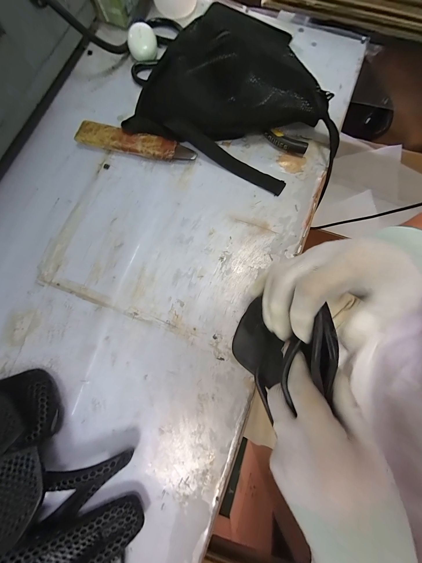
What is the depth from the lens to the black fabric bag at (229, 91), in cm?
32.0
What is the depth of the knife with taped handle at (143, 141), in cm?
34.9
